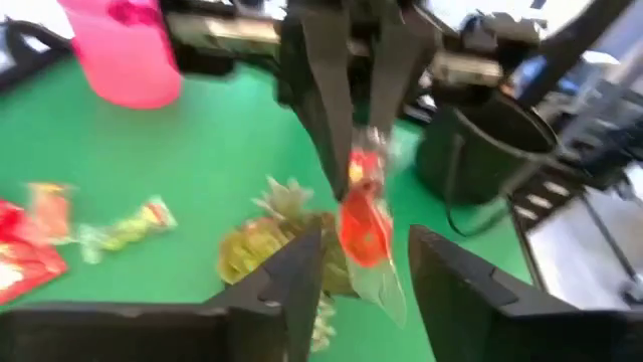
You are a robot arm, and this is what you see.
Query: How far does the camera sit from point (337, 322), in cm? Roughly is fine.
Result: 32 centimetres
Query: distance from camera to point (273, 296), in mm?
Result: 62 millimetres
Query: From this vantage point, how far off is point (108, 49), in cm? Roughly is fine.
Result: 37 centimetres
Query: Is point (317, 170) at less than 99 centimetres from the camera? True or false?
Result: true
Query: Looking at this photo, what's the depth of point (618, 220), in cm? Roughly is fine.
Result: 221 centimetres
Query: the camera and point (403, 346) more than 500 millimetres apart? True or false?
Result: false
